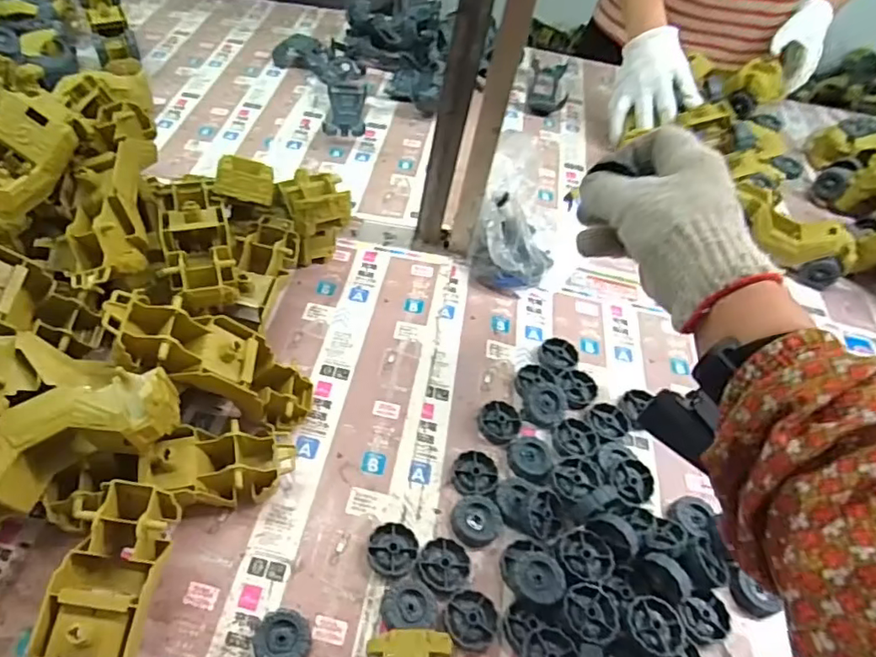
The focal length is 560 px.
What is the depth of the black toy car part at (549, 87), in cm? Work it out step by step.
Endpoints: (535, 57), (535, 115)
True size ≈ 9.0 cm
Size in pixels = 115 - 57 = 58 px
Depth = focal length * true size / size in pixels = 560 * 9.0 / 58 = 86.9 cm
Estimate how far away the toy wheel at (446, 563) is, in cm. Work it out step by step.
Endpoints: (442, 537), (442, 596)
True size ≈ 4.4 cm
Size in pixels = 596 - 537 = 59 px
Depth = focal length * true size / size in pixels = 560 * 4.4 / 59 = 41.8 cm
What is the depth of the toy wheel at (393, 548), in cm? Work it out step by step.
Endpoints: (393, 522), (393, 580)
True size ≈ 4.3 cm
Size in pixels = 580 - 522 = 58 px
Depth = focal length * true size / size in pixels = 560 * 4.3 / 58 = 41.5 cm
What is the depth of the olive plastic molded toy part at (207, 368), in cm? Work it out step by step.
Endpoints: (102, 309), (311, 404)
True size ≈ 18.2 cm
Size in pixels = sqrt((311 - 102)^2 + (404 - 309)^2) = 230 px
Depth = focal length * true size / size in pixels = 560 * 18.2 / 230 = 44.3 cm
